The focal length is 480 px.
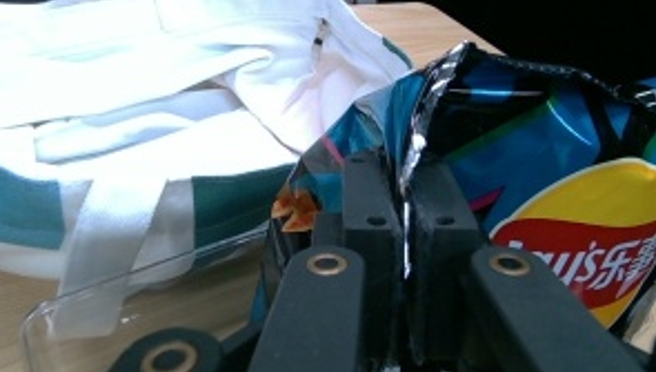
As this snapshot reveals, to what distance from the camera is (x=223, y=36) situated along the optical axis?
0.374 metres

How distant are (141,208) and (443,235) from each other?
130mm

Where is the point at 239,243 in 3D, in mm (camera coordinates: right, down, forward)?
(-41, 27, 227)

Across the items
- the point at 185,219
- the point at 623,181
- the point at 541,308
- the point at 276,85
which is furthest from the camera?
the point at 276,85

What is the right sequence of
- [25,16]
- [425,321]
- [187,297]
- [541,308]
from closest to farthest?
1. [541,308]
2. [425,321]
3. [187,297]
4. [25,16]

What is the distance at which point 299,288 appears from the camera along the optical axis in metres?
0.066

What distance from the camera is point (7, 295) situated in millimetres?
257

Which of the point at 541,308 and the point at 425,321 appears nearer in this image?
the point at 541,308

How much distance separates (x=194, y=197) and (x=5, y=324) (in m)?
0.135

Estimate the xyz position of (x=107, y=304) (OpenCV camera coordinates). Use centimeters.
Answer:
(-8.6, 4.6, 19.2)

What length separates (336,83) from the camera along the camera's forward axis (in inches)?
15.14

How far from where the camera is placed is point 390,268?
0.081 meters

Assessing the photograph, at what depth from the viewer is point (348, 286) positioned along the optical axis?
67mm

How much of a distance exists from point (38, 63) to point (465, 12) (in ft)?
4.891

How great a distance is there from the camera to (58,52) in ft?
1.116

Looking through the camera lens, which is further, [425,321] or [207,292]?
[207,292]

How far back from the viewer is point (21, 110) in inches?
12.49

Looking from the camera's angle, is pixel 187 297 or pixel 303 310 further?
pixel 187 297

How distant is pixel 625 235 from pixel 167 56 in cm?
33.5

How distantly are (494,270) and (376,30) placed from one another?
1.863 feet

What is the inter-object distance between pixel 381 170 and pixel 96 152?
0.288 m

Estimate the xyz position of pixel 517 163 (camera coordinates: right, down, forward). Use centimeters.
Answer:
(4.5, -0.5, 11.4)

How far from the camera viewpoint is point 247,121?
1.260ft
